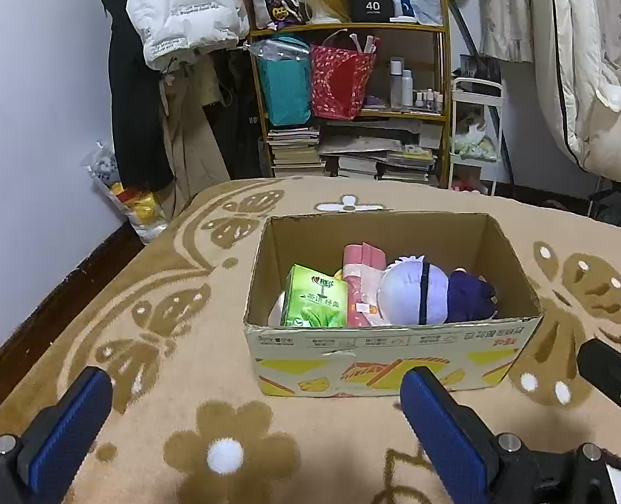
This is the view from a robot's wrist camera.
### i need the depth for point 144,461
Report lengths in m. Digits only.
0.238

### i need the depth for the box @ 389,352
Report lengths in m. Digits only.
0.252

### i need the depth for point 78,189
Report lengths in m. Digits only.
1.035

### i need the depth for point 317,226
Report lengths in m. Digits only.
0.354

### i need the depth for point 92,48
Report lengths in m. Digits only.
0.927

### i need the depth for point 135,130
Report lengths in m. Digits only.
0.993

### In this picture, how far from the camera is point 114,484 in m? Digits only.
0.213

